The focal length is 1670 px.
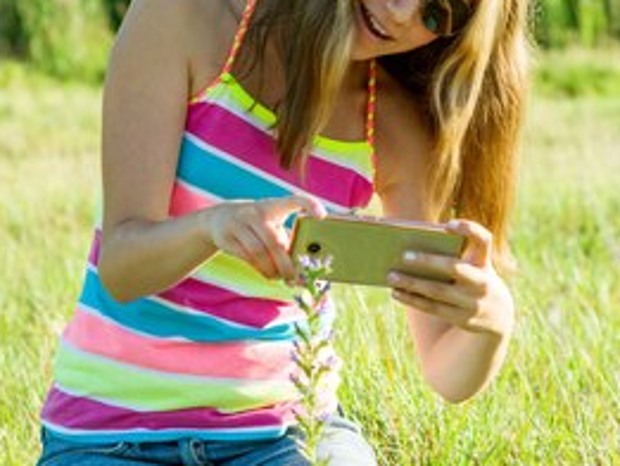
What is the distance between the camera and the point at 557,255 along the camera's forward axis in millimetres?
4963

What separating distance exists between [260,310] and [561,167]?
14.9ft

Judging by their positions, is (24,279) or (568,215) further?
(568,215)

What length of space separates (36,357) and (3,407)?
391 mm

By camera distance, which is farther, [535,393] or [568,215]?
[568,215]

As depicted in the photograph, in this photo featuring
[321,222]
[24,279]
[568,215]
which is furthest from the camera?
[568,215]

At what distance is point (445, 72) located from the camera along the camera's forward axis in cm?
265

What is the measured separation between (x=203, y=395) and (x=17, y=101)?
286 inches

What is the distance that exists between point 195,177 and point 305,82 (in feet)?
0.75

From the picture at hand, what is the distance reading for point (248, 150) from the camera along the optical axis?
2612 mm

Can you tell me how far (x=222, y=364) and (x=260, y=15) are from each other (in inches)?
21.9

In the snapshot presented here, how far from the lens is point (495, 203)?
9.27ft

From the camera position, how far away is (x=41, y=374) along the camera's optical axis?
138 inches

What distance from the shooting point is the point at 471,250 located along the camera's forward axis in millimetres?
2346

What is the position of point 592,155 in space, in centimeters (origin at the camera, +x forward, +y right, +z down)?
(729, 124, -34)

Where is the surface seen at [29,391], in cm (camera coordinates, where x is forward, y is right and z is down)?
(337, -56, 32)

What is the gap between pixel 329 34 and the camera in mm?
2540

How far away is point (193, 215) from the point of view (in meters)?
2.32

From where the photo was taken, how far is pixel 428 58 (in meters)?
2.75

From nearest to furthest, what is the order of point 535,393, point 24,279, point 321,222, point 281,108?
point 321,222 < point 281,108 < point 535,393 < point 24,279

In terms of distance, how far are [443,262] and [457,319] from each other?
0.12 m

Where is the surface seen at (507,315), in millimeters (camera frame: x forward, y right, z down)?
(2486, 295, 123)

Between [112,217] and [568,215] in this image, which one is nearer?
[112,217]
